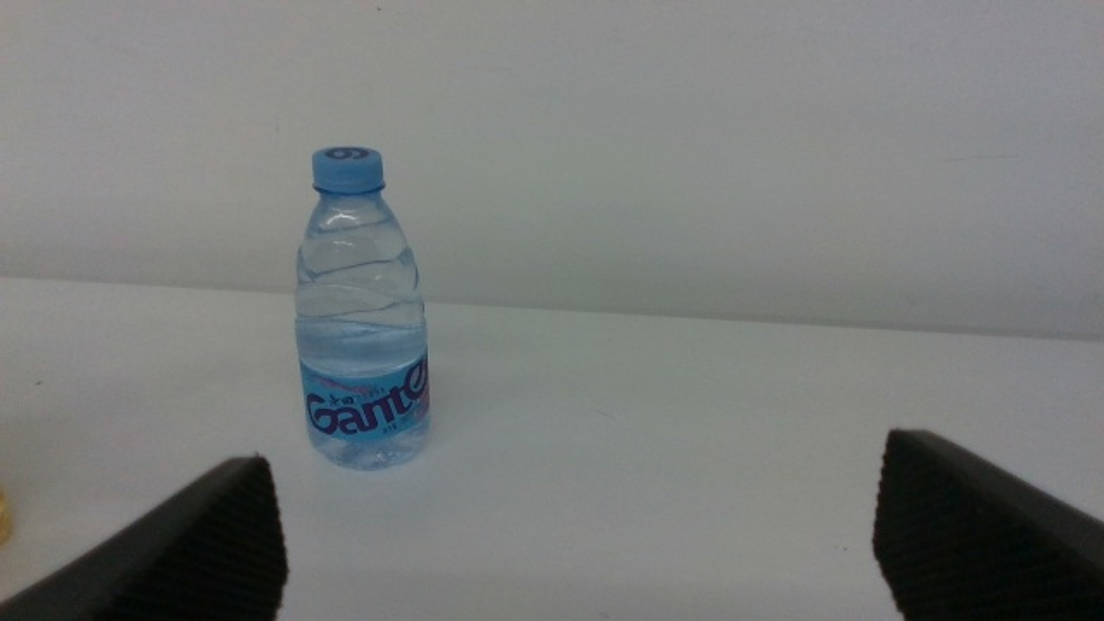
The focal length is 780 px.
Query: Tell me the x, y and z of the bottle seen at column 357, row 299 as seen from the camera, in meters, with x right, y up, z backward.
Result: (-0.091, 0.008, -0.389)
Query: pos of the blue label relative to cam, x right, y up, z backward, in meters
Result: (-0.092, -0.049, -0.408)
